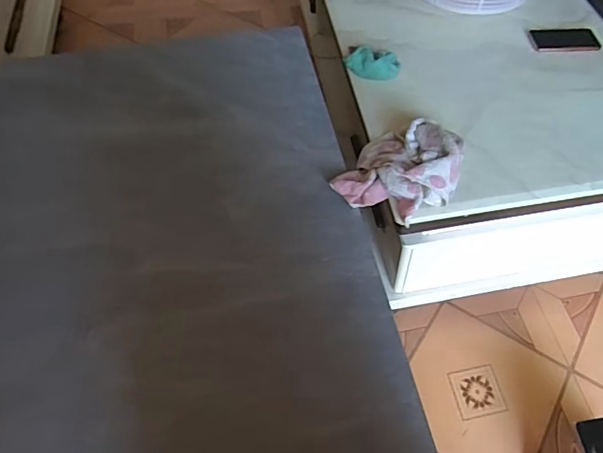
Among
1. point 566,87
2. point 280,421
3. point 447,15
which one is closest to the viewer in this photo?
point 280,421

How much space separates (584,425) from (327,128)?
780 millimetres

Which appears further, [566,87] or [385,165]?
[566,87]

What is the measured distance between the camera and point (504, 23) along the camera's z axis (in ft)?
3.88

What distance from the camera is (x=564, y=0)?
1.22 m

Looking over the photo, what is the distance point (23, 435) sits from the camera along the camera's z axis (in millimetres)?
721

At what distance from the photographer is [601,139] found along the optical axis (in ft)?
3.20

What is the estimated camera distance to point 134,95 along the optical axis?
1.08 metres

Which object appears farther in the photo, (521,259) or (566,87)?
(521,259)

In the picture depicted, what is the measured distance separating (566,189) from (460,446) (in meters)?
0.65

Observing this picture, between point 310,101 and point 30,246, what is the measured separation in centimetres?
60.7

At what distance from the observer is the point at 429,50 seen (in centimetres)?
113.7

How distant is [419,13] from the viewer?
1248mm

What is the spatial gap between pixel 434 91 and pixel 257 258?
0.54 meters

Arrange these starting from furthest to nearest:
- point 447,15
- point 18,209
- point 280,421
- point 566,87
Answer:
point 447,15
point 566,87
point 18,209
point 280,421

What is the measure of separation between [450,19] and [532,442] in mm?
1068

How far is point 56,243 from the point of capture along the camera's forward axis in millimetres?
888

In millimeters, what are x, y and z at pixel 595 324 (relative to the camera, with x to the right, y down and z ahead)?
(824, 272, 1241)

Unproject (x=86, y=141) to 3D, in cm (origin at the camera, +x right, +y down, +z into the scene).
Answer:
(-41.5, -16.6, 100.1)

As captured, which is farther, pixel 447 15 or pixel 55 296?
pixel 447 15

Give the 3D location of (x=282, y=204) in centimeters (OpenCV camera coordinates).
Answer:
(-3.1, -4.0, 91.7)

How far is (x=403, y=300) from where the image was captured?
115.1 centimetres

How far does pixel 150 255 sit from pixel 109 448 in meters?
0.31
